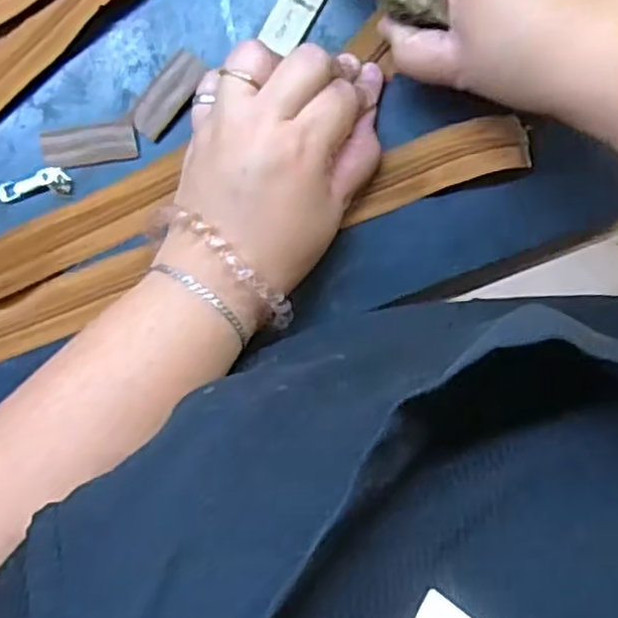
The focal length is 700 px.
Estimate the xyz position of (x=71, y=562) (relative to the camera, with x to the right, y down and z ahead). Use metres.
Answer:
(-0.064, 0.069, 0.204)

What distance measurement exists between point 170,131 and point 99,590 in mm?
251

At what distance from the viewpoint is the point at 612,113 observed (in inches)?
11.23

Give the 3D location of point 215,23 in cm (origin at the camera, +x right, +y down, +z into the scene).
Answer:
(-4.9, -15.2, 36.7)

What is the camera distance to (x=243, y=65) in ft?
1.069

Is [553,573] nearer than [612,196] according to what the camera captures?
Yes

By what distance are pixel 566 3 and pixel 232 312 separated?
0.659 ft

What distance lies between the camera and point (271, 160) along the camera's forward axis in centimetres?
31.4

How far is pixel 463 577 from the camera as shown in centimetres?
18.1

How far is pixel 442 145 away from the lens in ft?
1.199

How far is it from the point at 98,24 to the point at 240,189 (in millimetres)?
135

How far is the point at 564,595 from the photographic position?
17.3 cm

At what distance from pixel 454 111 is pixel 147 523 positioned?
0.266m

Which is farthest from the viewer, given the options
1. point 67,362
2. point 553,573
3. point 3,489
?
point 67,362

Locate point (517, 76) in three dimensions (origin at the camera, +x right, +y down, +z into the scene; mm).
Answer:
(92, -103, 297)

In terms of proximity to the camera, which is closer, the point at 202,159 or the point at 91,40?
the point at 202,159

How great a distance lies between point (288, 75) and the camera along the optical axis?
12.58 inches

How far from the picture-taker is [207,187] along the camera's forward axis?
0.328 m

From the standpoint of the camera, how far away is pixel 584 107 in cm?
29.0

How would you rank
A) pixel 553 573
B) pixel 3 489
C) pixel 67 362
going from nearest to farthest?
1. pixel 553 573
2. pixel 3 489
3. pixel 67 362

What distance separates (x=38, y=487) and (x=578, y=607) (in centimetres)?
20.1

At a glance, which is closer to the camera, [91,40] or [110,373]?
[110,373]

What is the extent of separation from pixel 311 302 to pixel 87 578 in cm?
20.3
